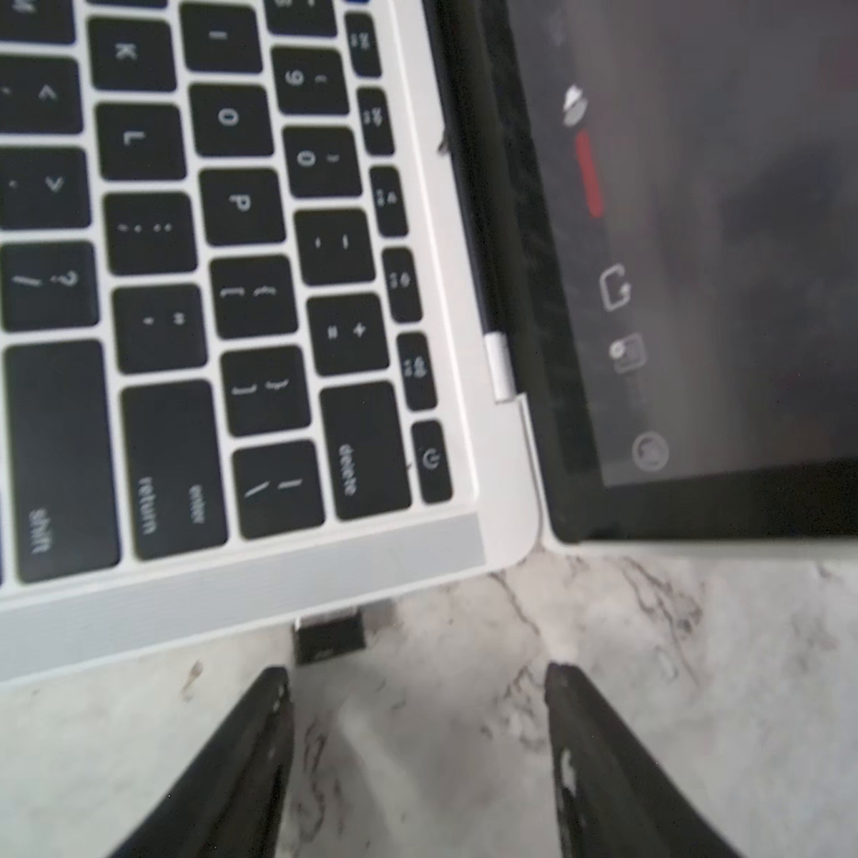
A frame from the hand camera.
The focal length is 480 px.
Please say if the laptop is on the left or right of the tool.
left
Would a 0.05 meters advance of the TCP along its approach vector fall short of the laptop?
no
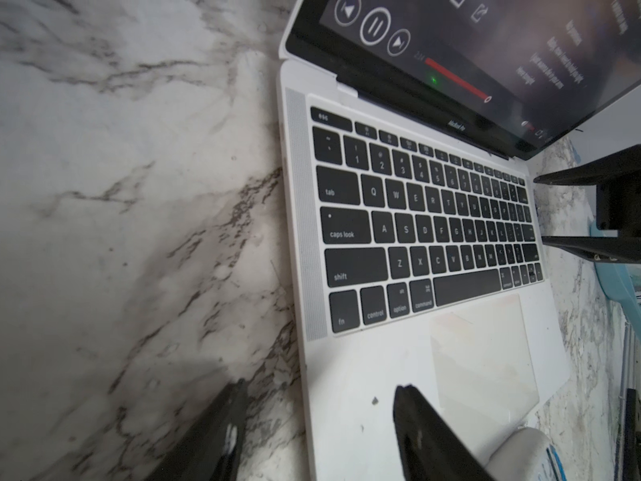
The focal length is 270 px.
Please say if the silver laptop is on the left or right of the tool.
right
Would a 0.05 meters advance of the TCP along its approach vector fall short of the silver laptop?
yes
